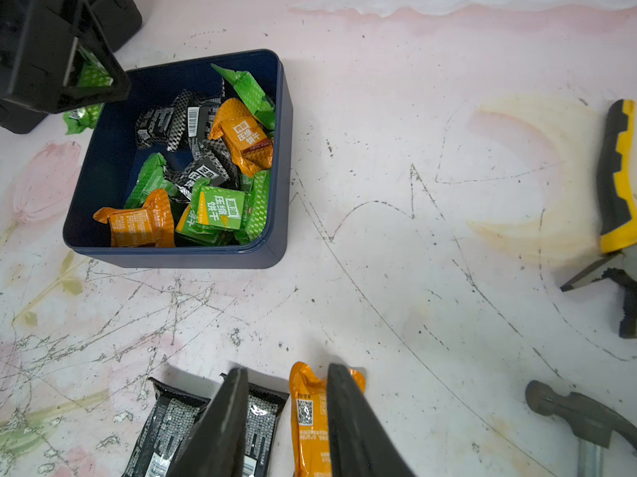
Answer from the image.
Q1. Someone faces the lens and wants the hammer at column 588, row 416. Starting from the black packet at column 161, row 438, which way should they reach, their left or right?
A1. Left.

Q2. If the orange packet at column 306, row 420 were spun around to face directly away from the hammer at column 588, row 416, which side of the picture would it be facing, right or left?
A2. Left.

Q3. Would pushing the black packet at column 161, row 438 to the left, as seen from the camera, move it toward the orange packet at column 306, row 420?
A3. No.

